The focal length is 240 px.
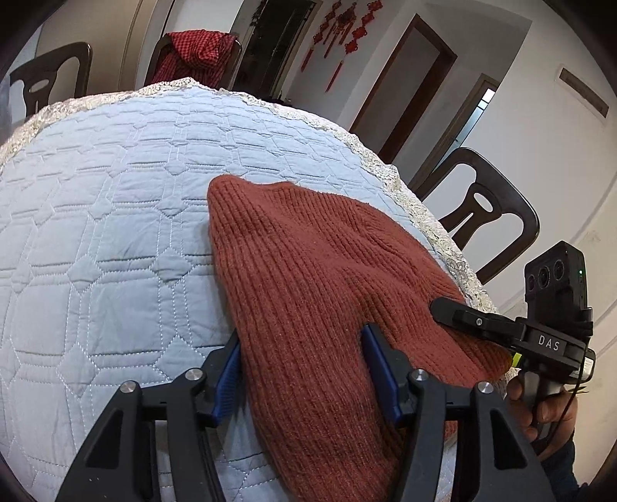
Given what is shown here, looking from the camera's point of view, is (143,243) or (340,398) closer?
(340,398)

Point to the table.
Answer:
[96, 232]

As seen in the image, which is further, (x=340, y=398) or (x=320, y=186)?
(x=320, y=186)

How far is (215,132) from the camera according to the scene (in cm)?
26.1

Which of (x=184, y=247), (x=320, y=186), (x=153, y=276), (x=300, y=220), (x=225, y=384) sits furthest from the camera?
(x=320, y=186)

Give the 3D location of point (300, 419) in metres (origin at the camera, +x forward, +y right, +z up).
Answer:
(0.082, -0.002, -0.062)

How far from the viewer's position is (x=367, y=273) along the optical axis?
0.14 m

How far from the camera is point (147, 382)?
8.5 cm

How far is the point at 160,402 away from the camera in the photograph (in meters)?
0.06

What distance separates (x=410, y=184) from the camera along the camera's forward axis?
2.67 m

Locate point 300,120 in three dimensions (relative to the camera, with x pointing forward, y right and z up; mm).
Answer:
(429, -9, 303)

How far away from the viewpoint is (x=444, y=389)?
6.4 cm

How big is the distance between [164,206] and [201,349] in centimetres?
11.4

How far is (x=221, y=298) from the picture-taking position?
0.13m

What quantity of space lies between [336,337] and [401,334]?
40 millimetres

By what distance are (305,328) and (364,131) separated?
114.78 inches

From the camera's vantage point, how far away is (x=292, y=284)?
116 millimetres

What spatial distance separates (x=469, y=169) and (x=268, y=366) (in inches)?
32.81
